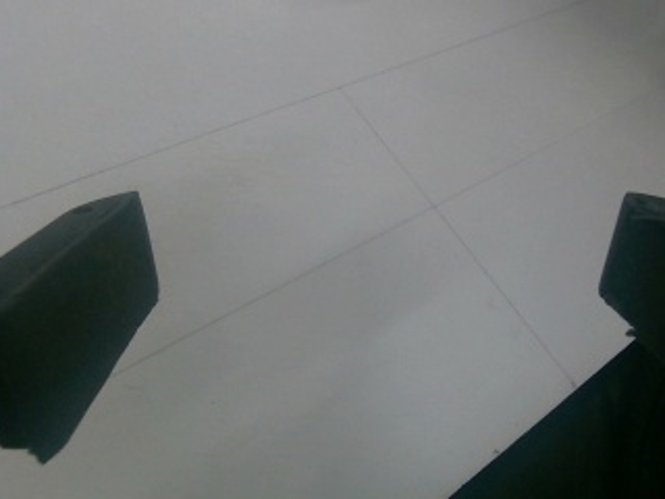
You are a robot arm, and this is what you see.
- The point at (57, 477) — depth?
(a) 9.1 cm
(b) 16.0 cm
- b
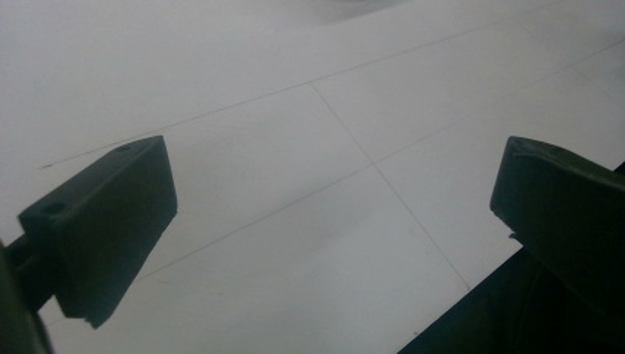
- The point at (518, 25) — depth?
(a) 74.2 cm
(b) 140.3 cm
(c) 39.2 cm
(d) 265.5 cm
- c
